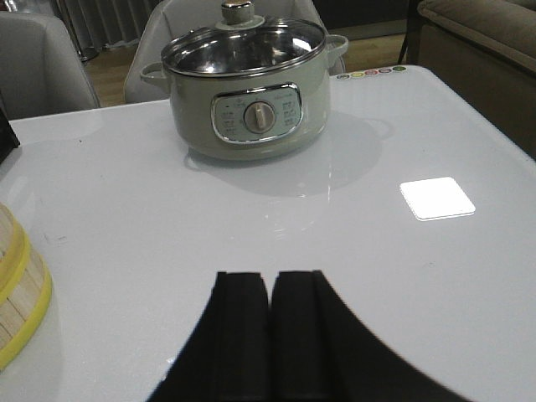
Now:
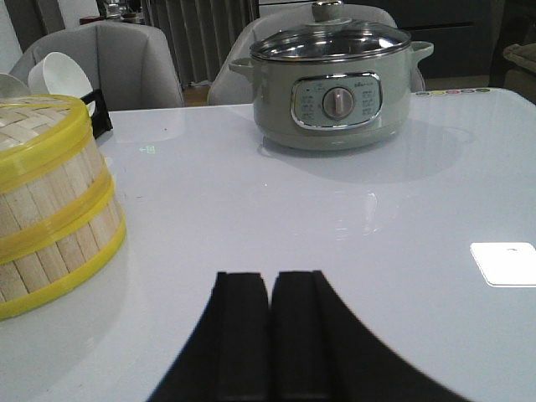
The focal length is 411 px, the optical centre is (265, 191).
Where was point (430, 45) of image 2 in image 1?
[345, 41]
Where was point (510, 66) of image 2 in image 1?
[424, 21]
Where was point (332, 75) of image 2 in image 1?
[250, 90]
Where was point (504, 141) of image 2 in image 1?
[420, 132]
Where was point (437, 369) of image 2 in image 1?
out of view
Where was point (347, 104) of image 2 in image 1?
[268, 117]
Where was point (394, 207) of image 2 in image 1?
[324, 224]
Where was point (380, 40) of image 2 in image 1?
[296, 39]
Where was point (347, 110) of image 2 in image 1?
[269, 123]
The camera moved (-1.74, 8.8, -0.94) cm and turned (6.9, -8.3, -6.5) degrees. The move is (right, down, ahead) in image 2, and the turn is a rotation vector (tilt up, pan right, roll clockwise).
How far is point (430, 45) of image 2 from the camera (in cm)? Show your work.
In image 1: (345, 41)
Lens distortion: small
With the camera's turn undone = (345, 41) rotated by (-6.9, 8.3, 6.5) degrees = (419, 103)
Disparity in y = 103 − 45 = 58 px
Pixels from centre = 103 − 191 = -88 px
Depth = (focal length × move down − pixels from centre × move ahead) / disparity = (411 × 8.8 − (-88) × (-0.94)) / 58 = (3616.8 − 82.72) / 58 = 3534.08 / 58 = 60.9 cm
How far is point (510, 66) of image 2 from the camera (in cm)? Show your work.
In image 1: (424, 21)
Lens distortion: small
With the camera's turn undone = (424, 21) rotated by (-6.9, 8.3, 6.5) degrees = (505, 89)
Disparity in y = 89 − 66 = 23 px
Pixels from centre = 89 − 191 = -102 px
Depth = (focal length × move down − pixels from centre × move ahead) / disparity = (411 × 8.8 − (-102) × (-0.94)) / 23 = (3616.8 − 95.88) / 23 = 3520.92 / 23 = 153.1 cm
